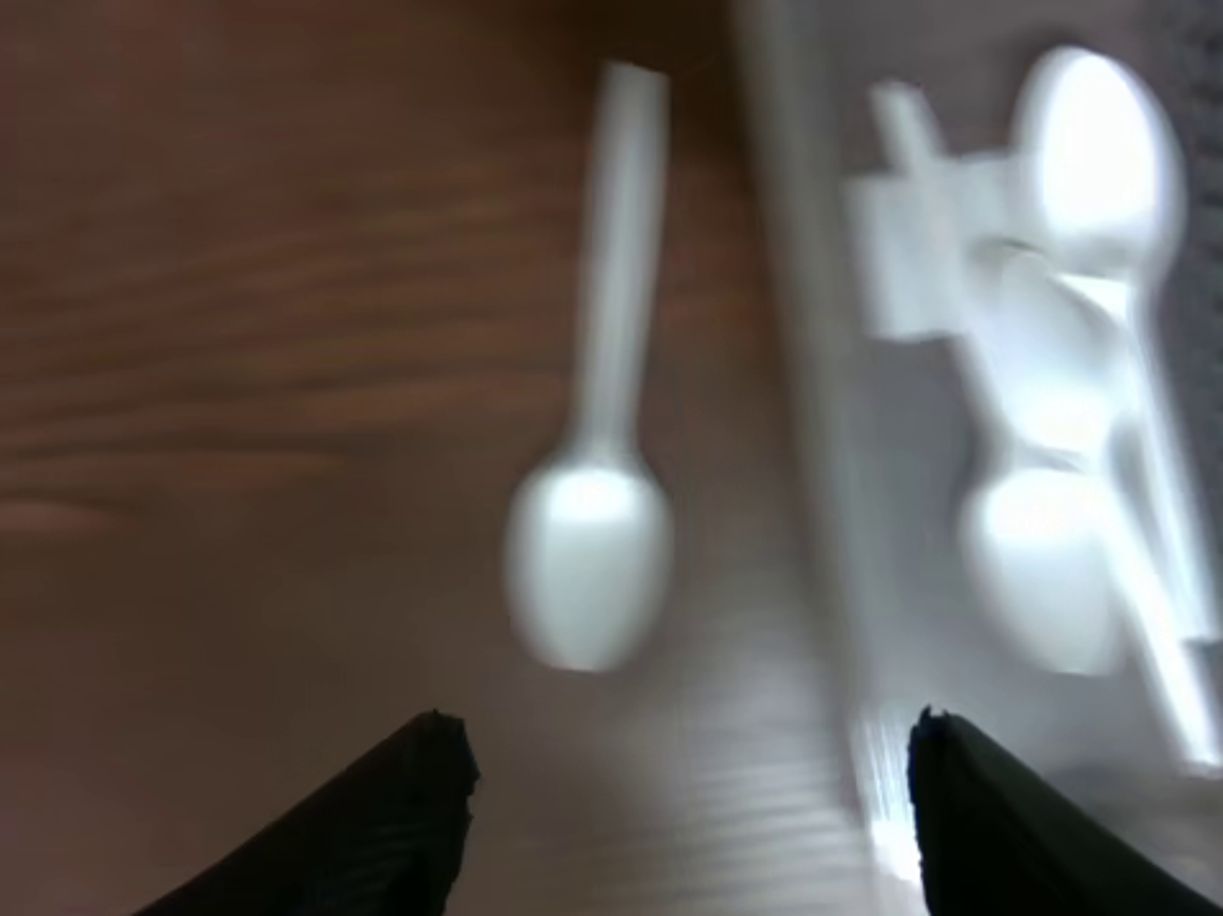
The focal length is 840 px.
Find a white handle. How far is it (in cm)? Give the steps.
Position in the image: (632, 129)
Endpoints: (602, 449), (638, 71)
Span in pixels = sqrt((638 - 602)**2 + (449 - 71)**2) = 380 px
True span ~ 10.4 cm
Distance from the camera = focal length * true span / span in pixels = 840 * 10.4 / 380 = 23.0 cm
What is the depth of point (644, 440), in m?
0.240
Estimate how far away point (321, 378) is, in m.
0.240
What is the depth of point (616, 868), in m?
0.264
